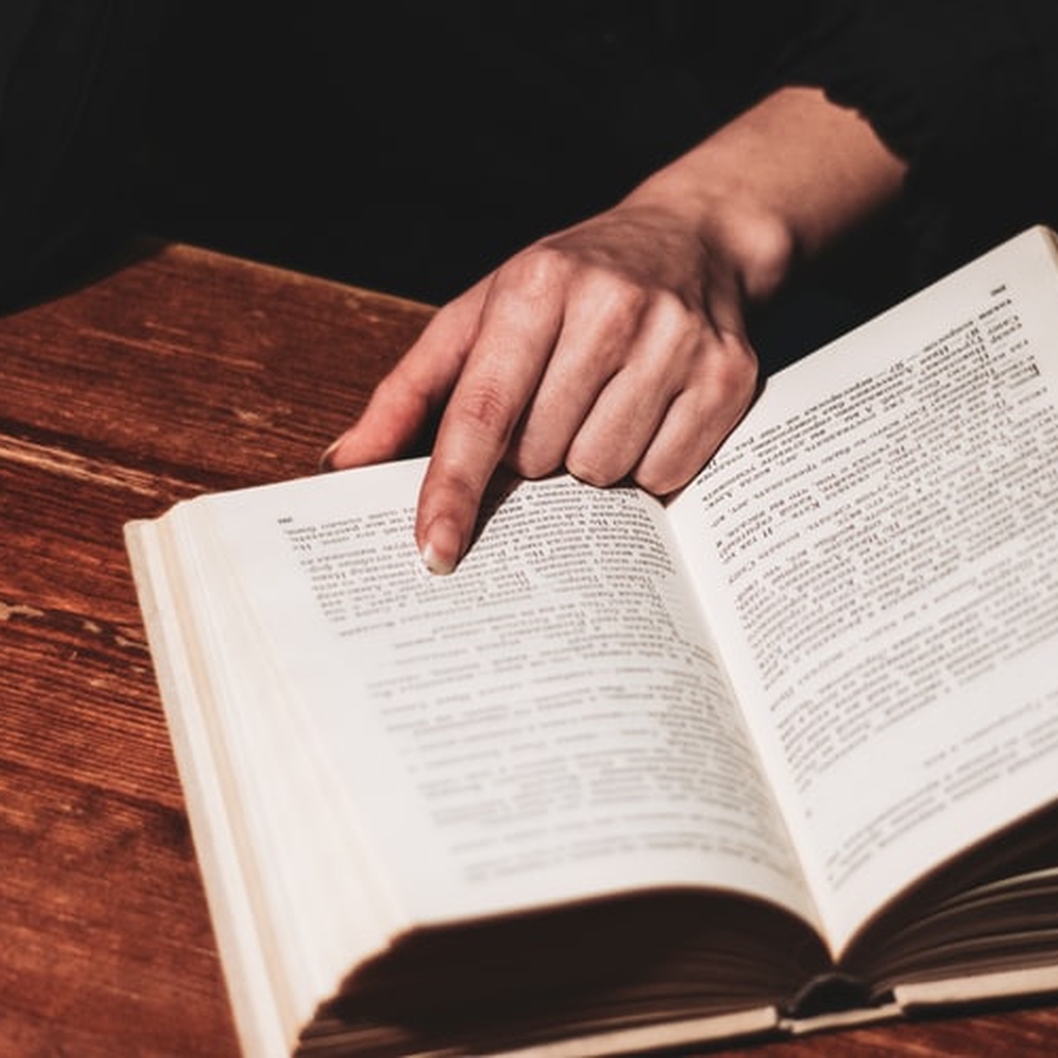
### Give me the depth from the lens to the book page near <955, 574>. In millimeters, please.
526

